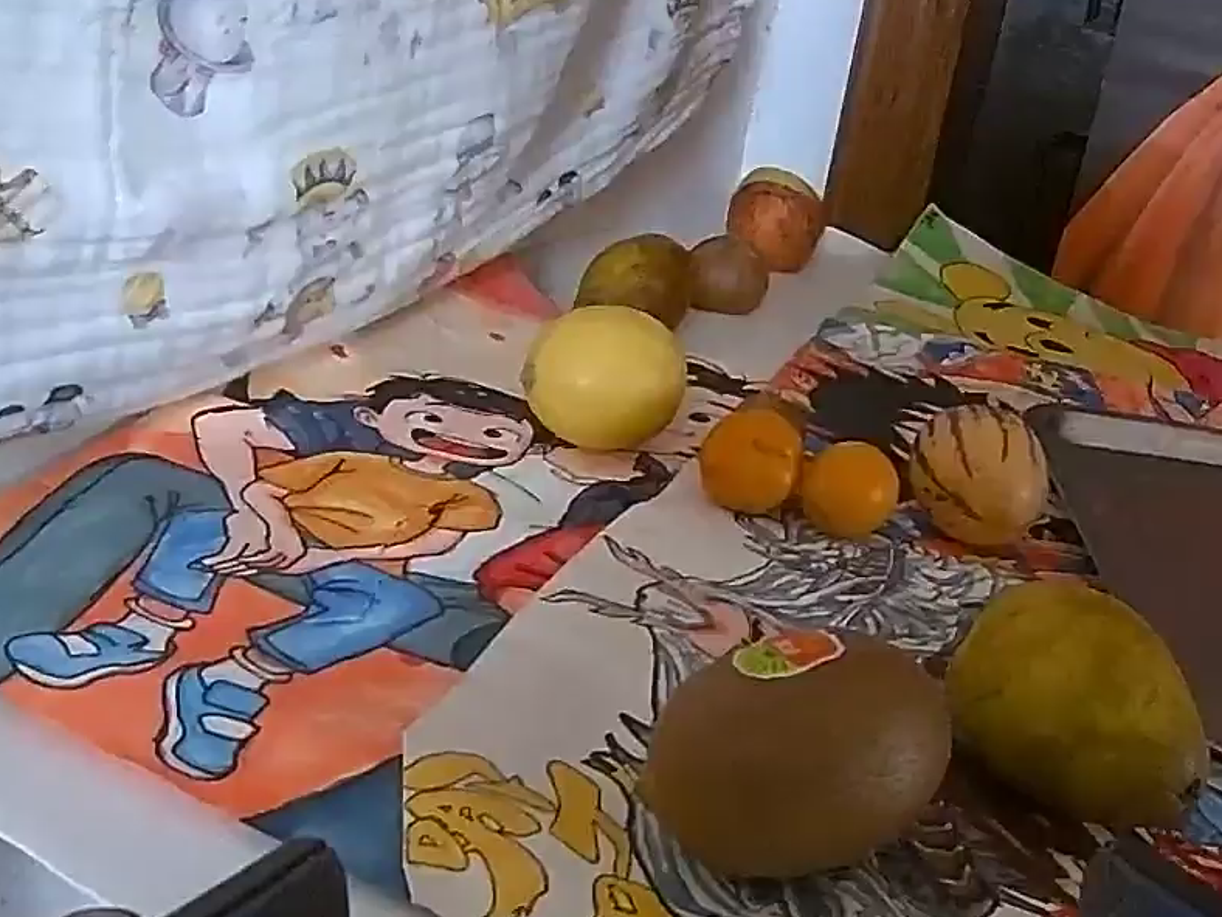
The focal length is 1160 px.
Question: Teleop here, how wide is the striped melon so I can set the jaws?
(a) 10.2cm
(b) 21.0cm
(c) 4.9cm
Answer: (c) 4.9cm

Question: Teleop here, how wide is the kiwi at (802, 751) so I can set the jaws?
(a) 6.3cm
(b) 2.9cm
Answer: (a) 6.3cm

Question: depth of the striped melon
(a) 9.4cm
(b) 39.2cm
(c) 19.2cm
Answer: (b) 39.2cm

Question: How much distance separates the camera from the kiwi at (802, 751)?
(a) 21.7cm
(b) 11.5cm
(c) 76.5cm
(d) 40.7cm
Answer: (a) 21.7cm

